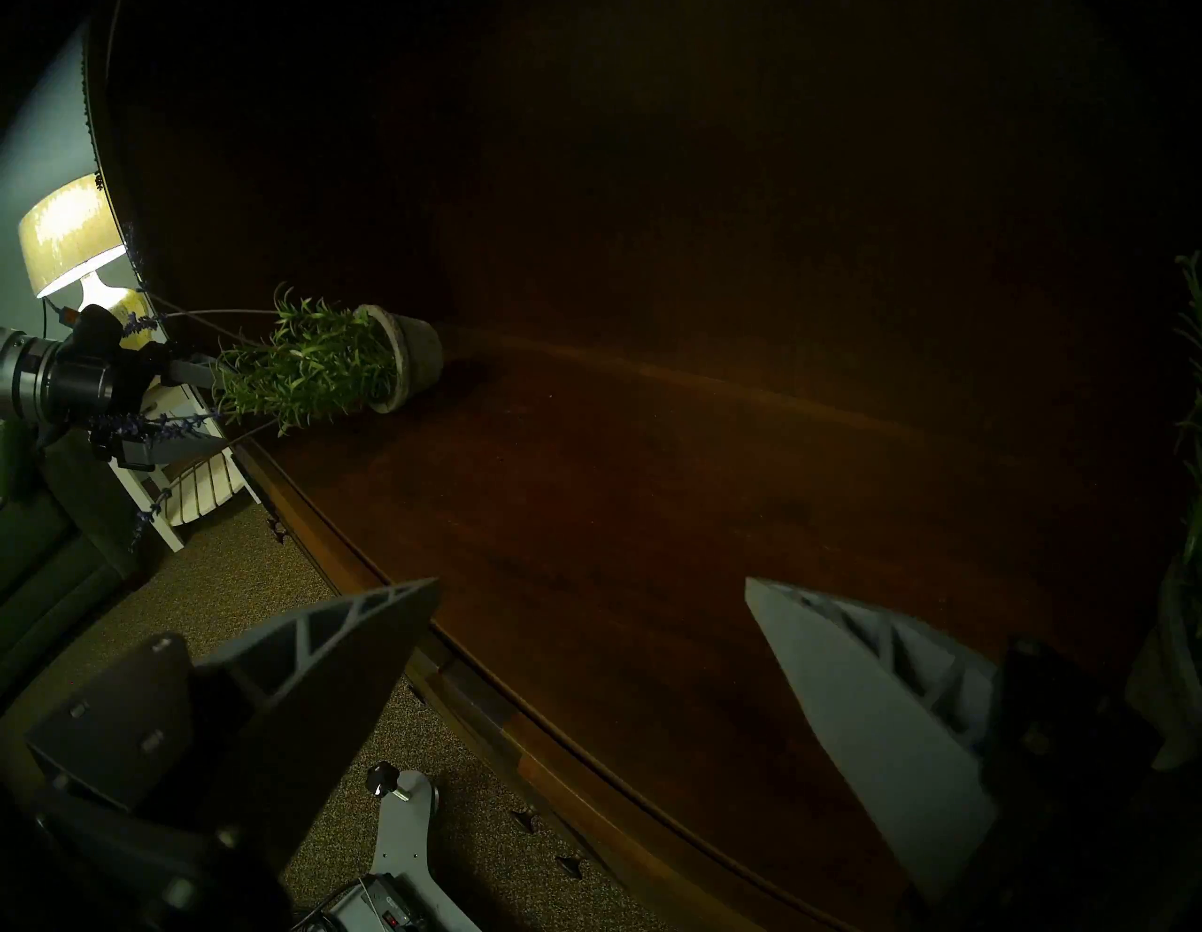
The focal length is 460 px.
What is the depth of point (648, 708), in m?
0.181
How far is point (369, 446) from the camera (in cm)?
38.3
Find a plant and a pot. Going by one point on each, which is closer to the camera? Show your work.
Plant: at (327, 361), depth ≈ 35.3 cm
Pot: at (415, 341), depth ≈ 41.3 cm
Compare the depths: 35.3 < 41.3
Closer to the camera: plant
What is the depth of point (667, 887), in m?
0.139
